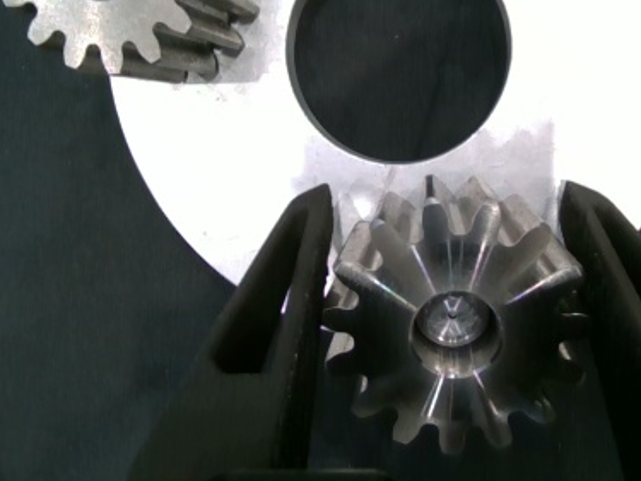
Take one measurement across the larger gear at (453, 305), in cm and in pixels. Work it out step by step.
Physical size ≈ 4.8 cm
Edge pixels: (453, 194), (453, 452)
Apparent size = 452 - 194 = 258 px
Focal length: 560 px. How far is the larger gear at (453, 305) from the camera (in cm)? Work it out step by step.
Depth = focal length × physical size / apparent size = 560 × 4.8 / 258 = 10.4 cm
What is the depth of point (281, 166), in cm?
13.0
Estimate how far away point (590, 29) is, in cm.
12.0
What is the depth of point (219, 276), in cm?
14.6
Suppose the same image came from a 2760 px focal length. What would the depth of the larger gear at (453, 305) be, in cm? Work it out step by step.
Depth = focal length × physical size / apparent size = 2760 × 4.8 / 258 = 51.3 cm
